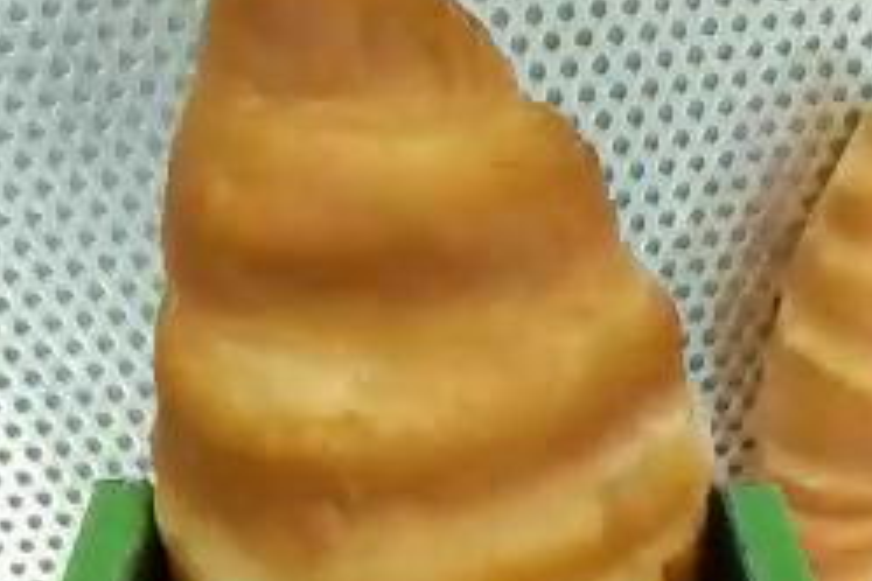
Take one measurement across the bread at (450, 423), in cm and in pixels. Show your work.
Actual span ≈ 5.5 cm
Endpoints: (159, 423), (702, 423)
Span in the image = 702 − 159 = 543 px
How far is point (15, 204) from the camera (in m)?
0.296
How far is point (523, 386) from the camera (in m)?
0.114
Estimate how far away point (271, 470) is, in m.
0.113
